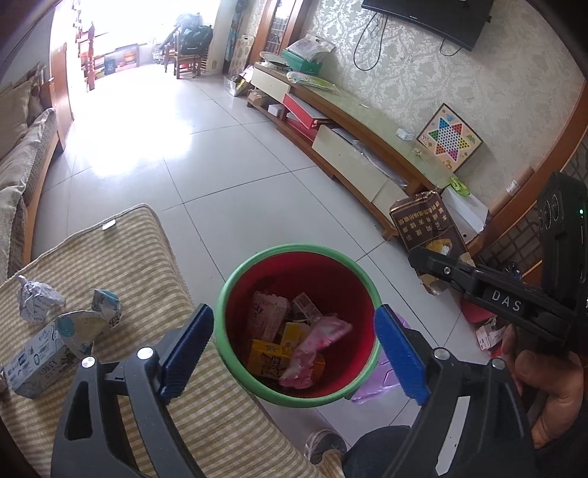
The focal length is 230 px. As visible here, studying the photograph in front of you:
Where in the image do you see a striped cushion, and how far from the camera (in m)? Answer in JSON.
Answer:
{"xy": [121, 257], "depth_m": 0.243}

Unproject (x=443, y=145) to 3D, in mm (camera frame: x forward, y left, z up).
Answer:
(939, -807, 554)

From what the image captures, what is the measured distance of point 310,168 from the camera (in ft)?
4.105

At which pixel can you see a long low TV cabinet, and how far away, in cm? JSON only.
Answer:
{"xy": [349, 148], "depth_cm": 102.5}

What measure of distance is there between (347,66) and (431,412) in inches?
68.52

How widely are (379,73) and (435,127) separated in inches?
19.86

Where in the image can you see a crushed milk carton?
[44, 346]

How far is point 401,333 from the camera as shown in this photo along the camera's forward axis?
8.6 cm

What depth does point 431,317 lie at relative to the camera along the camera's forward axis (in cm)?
89.2

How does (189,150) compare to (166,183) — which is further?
(189,150)

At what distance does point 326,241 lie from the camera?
3.168 feet

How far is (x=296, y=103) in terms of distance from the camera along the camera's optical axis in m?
1.121

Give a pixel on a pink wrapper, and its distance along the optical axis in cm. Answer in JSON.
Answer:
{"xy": [315, 342], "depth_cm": 34.8}

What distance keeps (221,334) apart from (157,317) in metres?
0.080

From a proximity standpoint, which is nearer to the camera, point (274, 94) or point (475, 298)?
point (475, 298)

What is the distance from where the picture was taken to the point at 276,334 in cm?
39.5

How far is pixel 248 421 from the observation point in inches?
7.28

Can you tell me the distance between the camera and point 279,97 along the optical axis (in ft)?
4.085

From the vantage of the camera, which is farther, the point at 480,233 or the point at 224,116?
the point at 224,116

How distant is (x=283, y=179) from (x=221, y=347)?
1.007 meters

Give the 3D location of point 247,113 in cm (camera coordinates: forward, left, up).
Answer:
(151.0, 37.0, 105.0)
